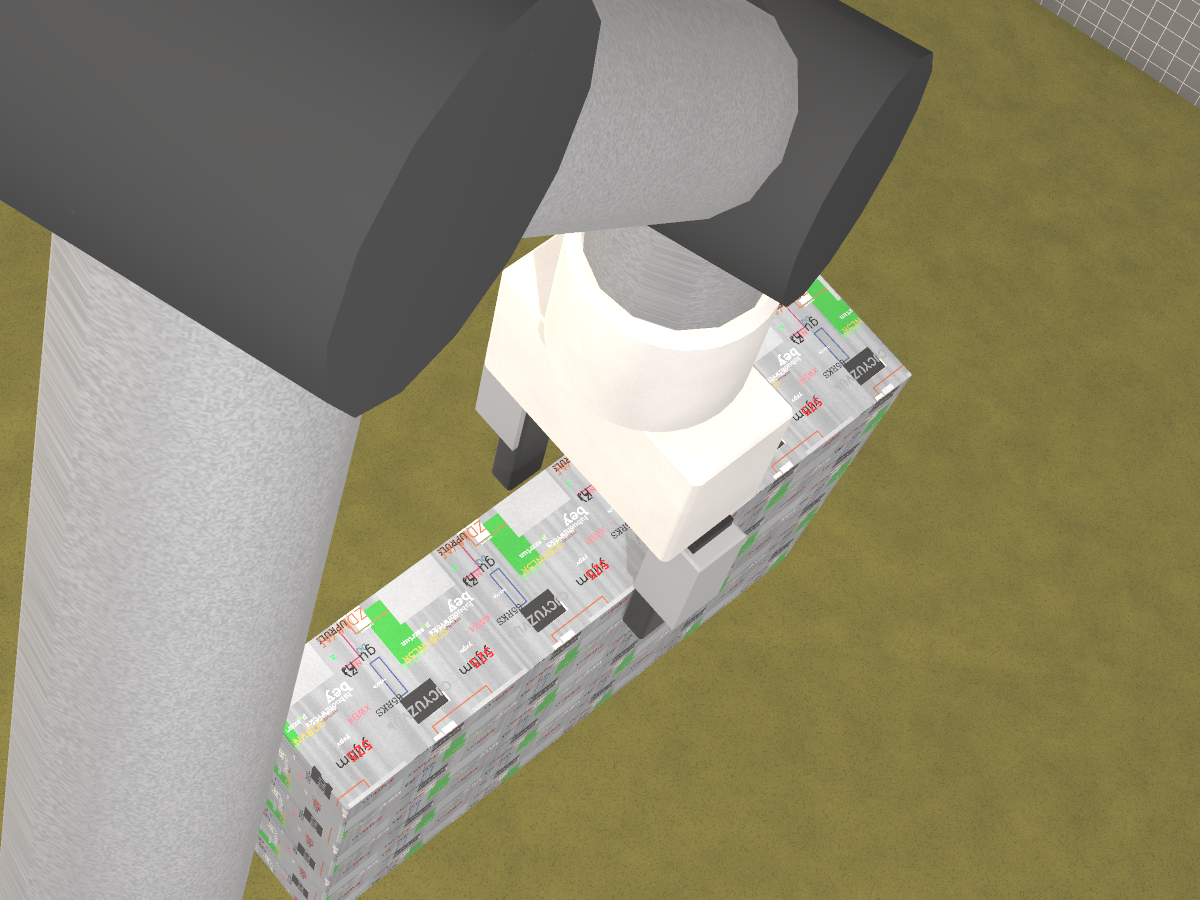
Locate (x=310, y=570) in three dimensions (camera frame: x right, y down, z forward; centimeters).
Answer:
(-5.4, 2.2, 40.7)

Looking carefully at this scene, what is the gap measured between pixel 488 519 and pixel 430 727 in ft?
0.266

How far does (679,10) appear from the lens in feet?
1.515

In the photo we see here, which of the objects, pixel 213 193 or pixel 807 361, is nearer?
pixel 213 193

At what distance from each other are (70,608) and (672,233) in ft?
0.708

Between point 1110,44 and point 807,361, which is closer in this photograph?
point 807,361

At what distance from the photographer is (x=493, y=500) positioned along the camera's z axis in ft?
7.875

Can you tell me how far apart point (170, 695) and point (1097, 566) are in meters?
2.235

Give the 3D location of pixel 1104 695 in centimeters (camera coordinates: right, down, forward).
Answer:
(55.9, 27.2, 242.3)

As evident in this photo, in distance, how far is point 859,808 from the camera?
2.252 metres

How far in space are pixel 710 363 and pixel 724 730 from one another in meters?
1.679

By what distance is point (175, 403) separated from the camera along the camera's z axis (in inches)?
13.85

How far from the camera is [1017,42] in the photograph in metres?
3.167

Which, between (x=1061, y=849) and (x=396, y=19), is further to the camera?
(x=1061, y=849)

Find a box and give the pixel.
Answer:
(529, 628)

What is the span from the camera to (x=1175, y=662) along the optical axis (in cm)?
247.8

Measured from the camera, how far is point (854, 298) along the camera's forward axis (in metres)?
2.741

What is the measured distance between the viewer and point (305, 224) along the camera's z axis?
299 mm
